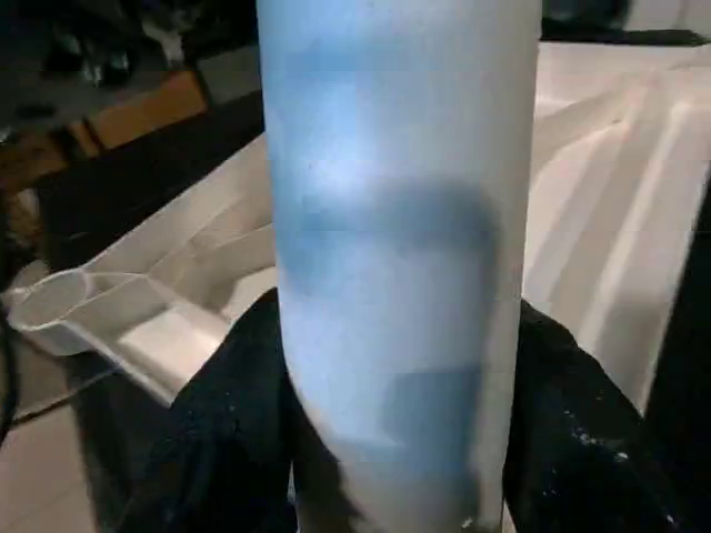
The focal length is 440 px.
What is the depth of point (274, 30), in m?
0.060
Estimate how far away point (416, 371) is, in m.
0.066
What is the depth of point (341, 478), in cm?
7.4
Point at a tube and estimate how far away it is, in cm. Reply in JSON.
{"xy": [398, 102], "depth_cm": 5.6}
